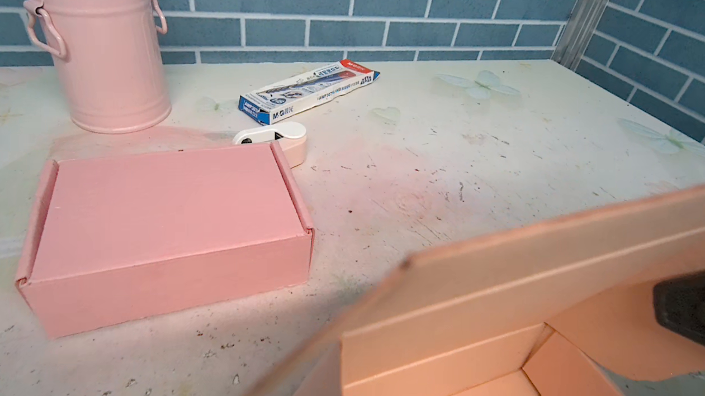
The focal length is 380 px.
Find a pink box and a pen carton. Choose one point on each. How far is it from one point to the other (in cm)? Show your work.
Pink box: pixel (161, 233), depth ~ 21.7 cm
Pen carton: pixel (310, 89), depth ~ 44.4 cm
Offset across the image ~ 16.4 cm
Depth offset = 44.4 - 21.7 = 22.7 cm
Distance = sqrt(offset across the image**2 + depth offset**2) = sqrt(16.4**2 + 22.7**2) = 28.0 cm
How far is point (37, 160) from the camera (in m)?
0.325
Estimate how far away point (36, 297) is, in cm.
19.0
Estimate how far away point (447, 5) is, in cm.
59.9
